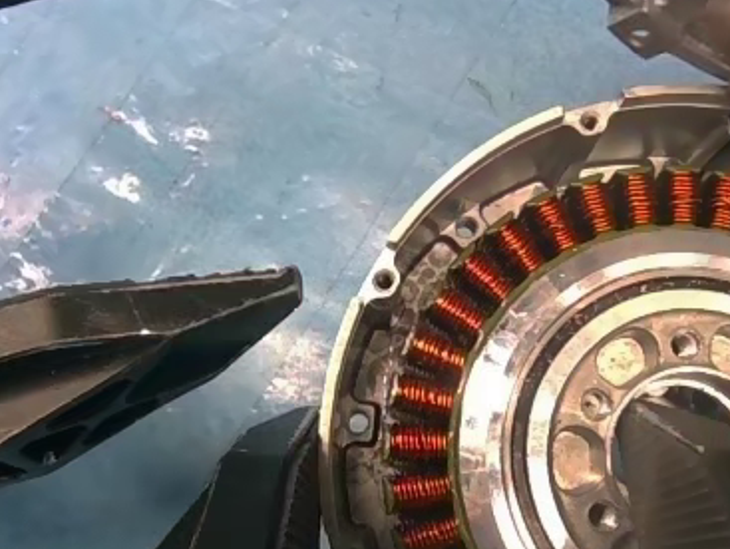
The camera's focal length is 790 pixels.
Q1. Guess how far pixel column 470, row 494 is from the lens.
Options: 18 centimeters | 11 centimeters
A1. 11 centimeters

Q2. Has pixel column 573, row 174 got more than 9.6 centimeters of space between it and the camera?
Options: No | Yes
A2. Yes

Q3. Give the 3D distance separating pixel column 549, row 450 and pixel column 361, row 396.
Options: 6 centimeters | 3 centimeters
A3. 3 centimeters

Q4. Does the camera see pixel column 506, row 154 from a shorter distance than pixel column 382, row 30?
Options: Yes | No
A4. Yes

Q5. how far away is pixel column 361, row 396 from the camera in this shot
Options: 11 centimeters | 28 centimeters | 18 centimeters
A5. 11 centimeters

